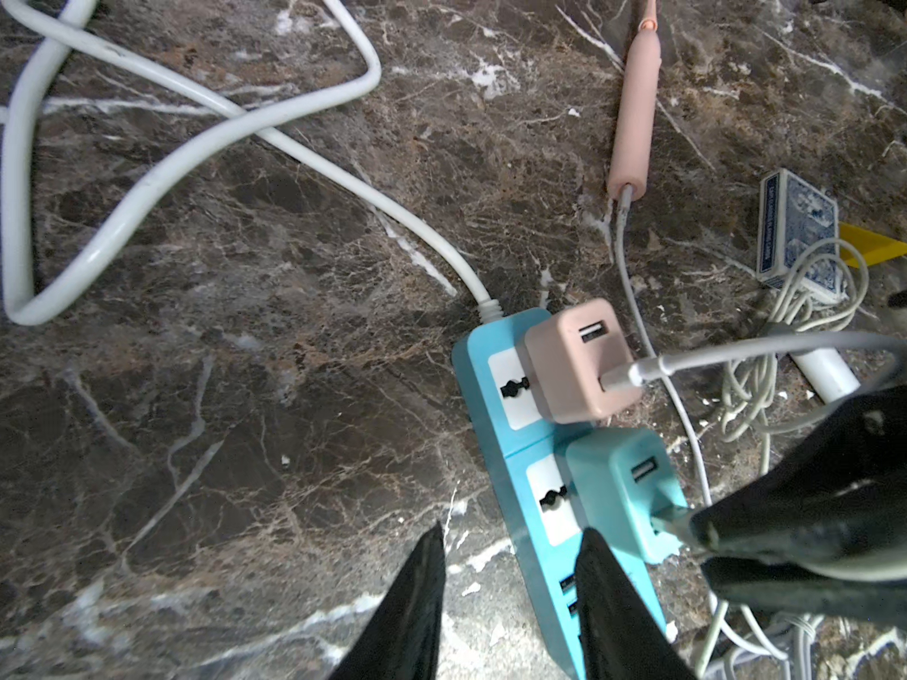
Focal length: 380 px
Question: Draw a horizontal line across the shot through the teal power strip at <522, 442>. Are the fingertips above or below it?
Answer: Below.

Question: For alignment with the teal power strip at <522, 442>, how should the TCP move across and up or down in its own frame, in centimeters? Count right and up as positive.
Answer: [0.8, -3.2]

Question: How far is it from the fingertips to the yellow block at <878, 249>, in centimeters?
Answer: 39.2

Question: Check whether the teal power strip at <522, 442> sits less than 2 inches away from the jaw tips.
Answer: No.

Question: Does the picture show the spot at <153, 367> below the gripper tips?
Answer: No.

